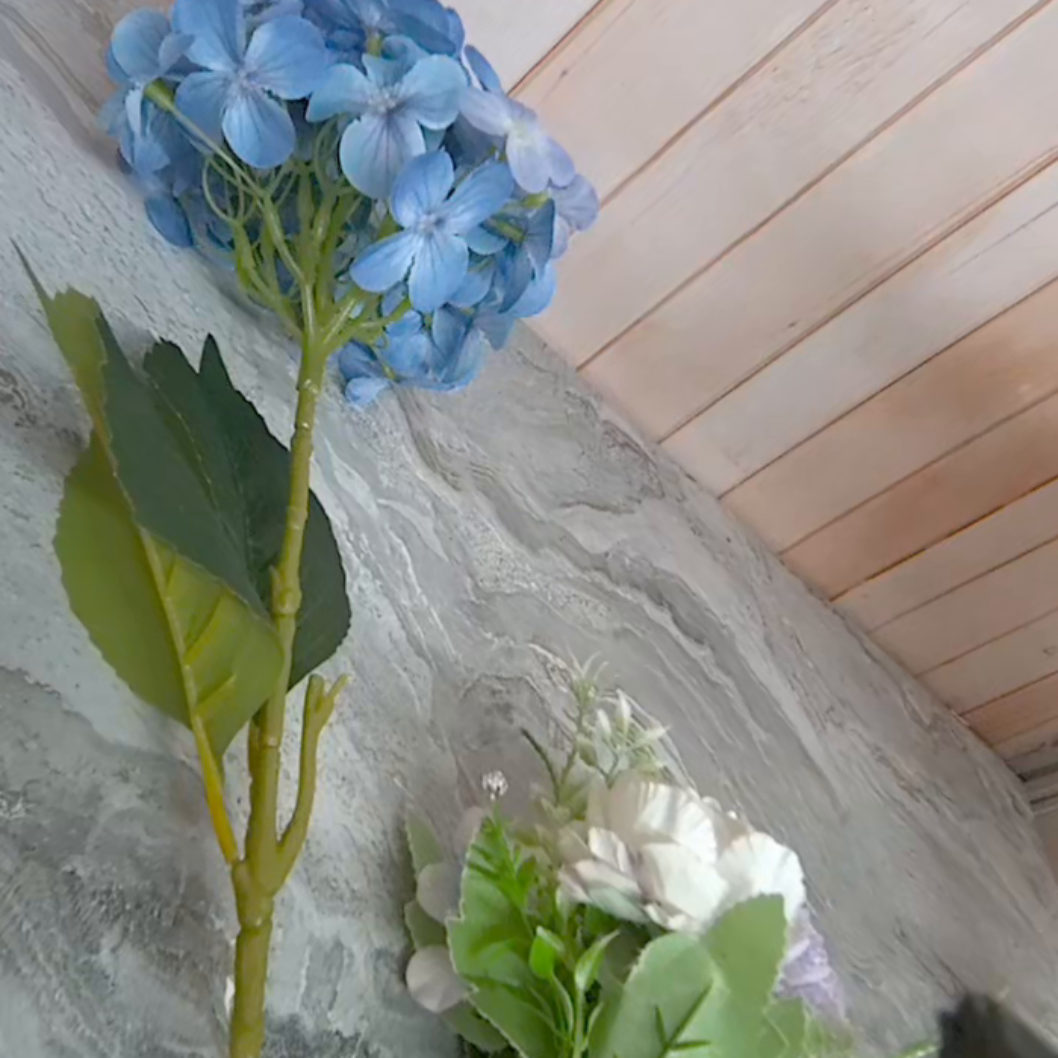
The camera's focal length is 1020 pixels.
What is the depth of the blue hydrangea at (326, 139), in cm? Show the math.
True size ≈ 14.7 cm
Edges: (171, 5), (531, 317)
Size in the image = √((531 - 171)² + (317 - 5)²) = 476 px
Distance = focal length · true size / size in the image = 1020 · 14.7 / 476 = 31.5 cm
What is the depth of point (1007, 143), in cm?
51.4
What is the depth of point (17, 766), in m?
0.244
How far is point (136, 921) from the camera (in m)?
0.248
